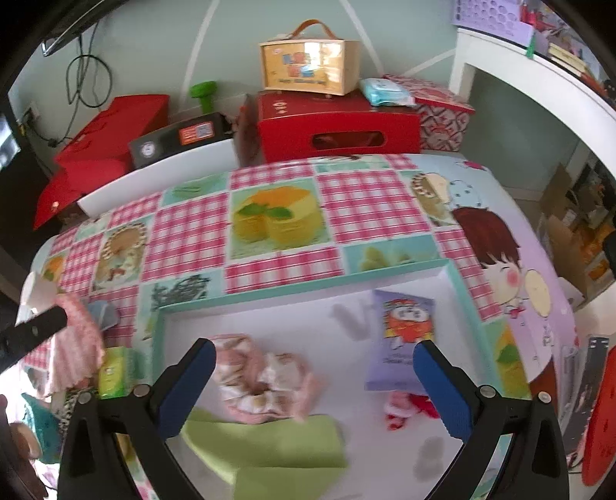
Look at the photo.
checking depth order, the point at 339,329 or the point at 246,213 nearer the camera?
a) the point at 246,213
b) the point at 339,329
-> b)
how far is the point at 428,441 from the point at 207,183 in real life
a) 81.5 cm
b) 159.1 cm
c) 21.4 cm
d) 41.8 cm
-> d)
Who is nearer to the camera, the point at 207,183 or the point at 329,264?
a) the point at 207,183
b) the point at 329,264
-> b)
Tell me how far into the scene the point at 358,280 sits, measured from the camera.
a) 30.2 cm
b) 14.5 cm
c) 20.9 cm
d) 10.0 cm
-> c)
